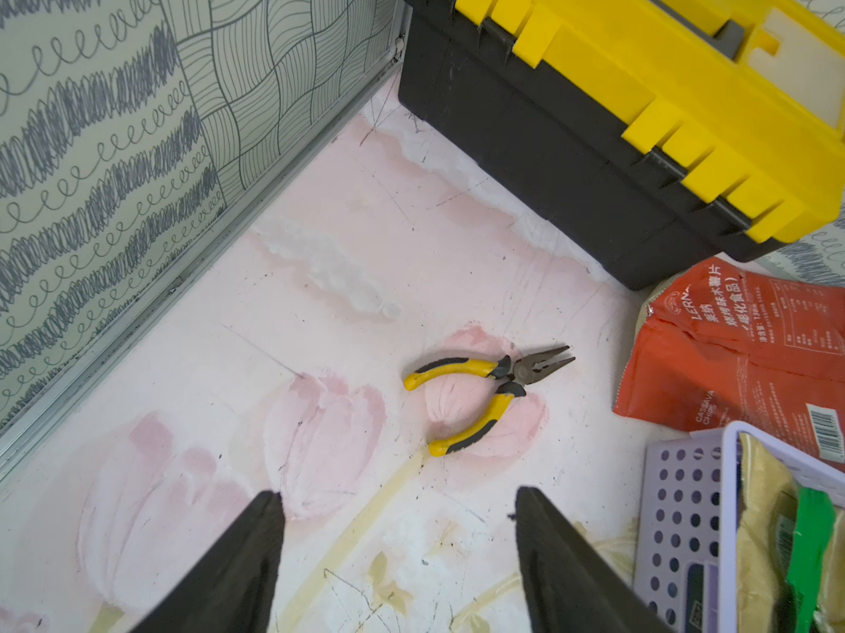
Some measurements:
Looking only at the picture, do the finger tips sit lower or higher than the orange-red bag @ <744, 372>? The finger tips are lower in the picture.
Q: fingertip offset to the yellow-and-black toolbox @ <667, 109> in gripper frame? 181 mm to the right, 92 mm up and 207 mm forward, relative to the hand.
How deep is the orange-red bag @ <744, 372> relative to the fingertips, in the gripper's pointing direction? Estimated 213 mm.
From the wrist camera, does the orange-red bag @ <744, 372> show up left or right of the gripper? For the orange-red bag @ <744, 372>, it's right.
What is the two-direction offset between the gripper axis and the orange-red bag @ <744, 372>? The in-plane displacement from the gripper axis to the orange-red bag @ <744, 372> amounts to 330 mm to the right and 117 mm down.
